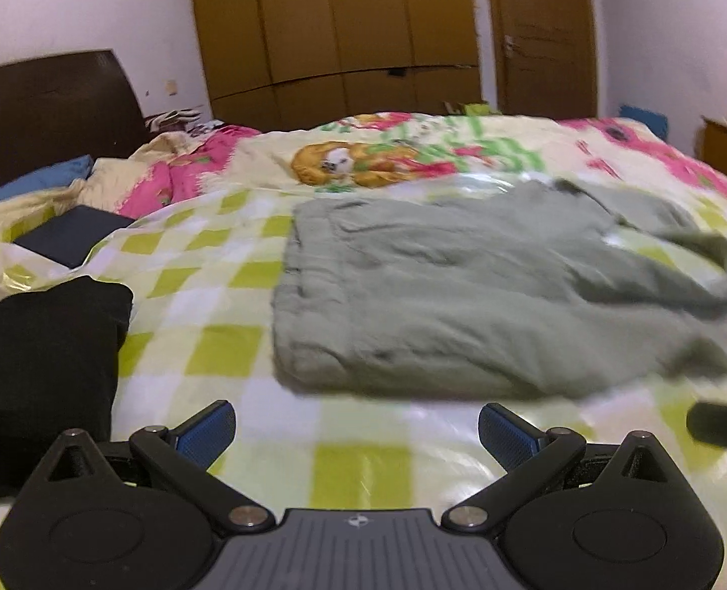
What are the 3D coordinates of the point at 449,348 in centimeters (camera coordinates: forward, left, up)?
(21.3, -5.0, -3.1)

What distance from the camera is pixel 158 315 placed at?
324 mm

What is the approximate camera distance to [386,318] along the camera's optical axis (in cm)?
23.7

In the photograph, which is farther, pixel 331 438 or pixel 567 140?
pixel 567 140

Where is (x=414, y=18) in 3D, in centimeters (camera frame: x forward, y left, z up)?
(170.6, -29.4, 159.1)

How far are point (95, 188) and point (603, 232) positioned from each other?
0.952 meters

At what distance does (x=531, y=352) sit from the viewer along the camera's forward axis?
0.684ft

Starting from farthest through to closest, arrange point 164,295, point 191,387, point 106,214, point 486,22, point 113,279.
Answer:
point 486,22 → point 106,214 → point 113,279 → point 164,295 → point 191,387

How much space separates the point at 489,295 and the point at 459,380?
74 mm

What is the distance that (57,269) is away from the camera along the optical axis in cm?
42.7

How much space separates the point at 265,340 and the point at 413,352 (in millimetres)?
122

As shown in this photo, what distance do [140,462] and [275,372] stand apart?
0.176 meters

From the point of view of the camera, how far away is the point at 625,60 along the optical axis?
1.826 m

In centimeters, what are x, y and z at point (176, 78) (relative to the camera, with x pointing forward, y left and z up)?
(160.3, 100.0, 119.3)

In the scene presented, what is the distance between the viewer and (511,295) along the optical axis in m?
0.254

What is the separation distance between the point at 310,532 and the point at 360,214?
37.3 centimetres

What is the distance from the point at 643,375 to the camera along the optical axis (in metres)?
0.203

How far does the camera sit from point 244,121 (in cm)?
207.0

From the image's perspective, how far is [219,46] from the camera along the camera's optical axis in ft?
5.881

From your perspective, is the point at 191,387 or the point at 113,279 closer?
the point at 191,387

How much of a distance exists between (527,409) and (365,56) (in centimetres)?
219.3

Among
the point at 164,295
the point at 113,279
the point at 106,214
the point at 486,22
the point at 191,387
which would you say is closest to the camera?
the point at 191,387
